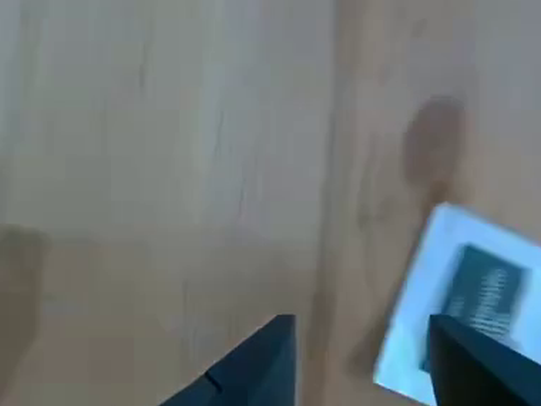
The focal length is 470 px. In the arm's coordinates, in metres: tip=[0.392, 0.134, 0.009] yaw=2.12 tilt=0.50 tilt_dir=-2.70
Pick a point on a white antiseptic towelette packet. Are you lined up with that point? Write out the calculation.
White antiseptic towelette packet: pixel (489, 279)
Spot straight below the gripper: (358, 330)
Offset right in the picture ~ 0.037 m
Offset up in the picture ~ 0.015 m
Picture right, in the arm's axes = (cos(yaw), sin(yaw)) = (cos(2.12), sin(2.12)) = (-0.522, 0.853)
Picture up, in the arm's axes = (-sin(yaw), cos(yaw)) = (-0.853, -0.522)
Move = offset right * picture right + offset up * picture up = 0.037 * (-0.522, 0.853) + 0.015 * (-0.853, -0.522) = (-0.032, 0.024) m
Goal = tip + move = (0.392, 0.134) + (-0.032, 0.024) = (0.360, 0.158) m
Length of the move = sqrt((-0.032)**2 + 0.024**2) = 0.040 m
Lined up (within 0.02 m)? 0.040 >= 0.02, so no
